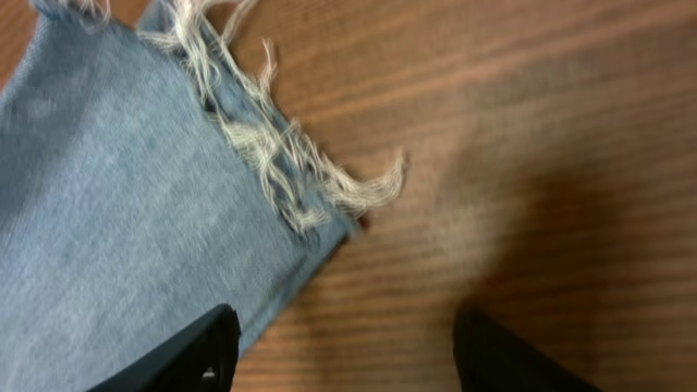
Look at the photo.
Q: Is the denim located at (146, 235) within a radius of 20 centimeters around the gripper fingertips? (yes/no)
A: yes
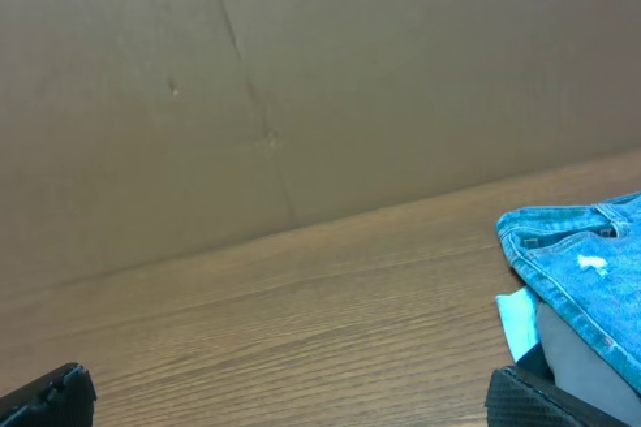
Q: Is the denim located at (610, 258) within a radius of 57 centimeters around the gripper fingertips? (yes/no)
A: yes
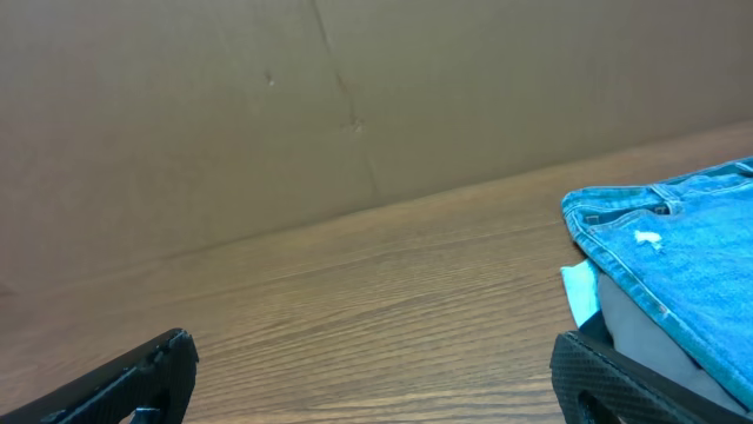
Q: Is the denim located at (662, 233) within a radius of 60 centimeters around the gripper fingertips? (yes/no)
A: yes
